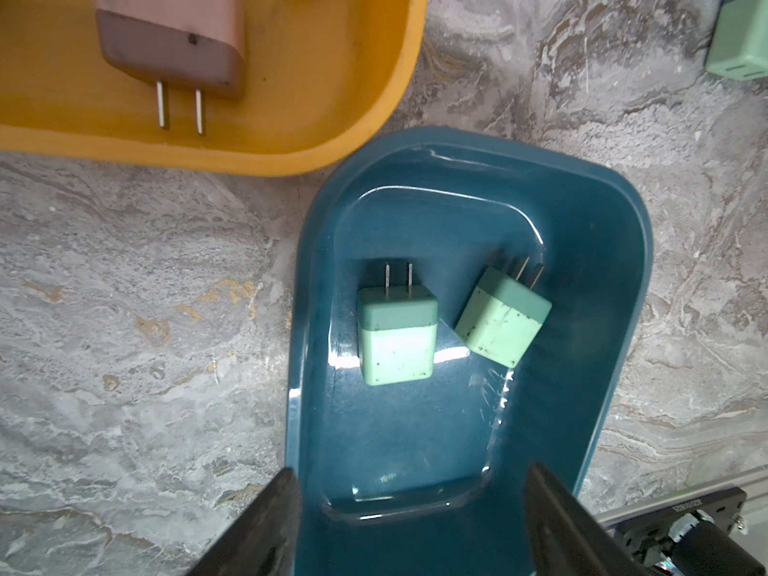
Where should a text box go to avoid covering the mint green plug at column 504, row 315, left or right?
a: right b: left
b
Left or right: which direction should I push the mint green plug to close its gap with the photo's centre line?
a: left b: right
a
